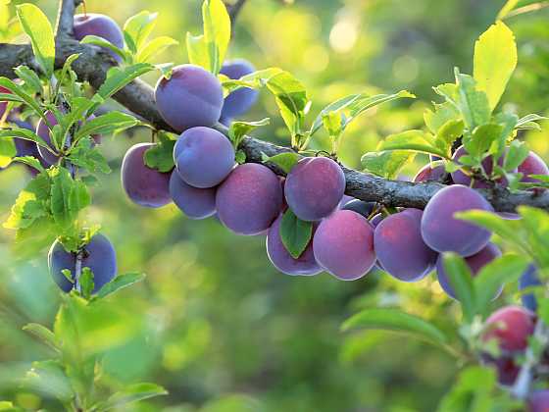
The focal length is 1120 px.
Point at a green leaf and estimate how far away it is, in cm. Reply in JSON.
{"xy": [395, 324], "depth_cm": 72.7}
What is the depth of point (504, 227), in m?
0.70
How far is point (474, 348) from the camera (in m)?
0.71
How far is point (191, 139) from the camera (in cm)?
88.0
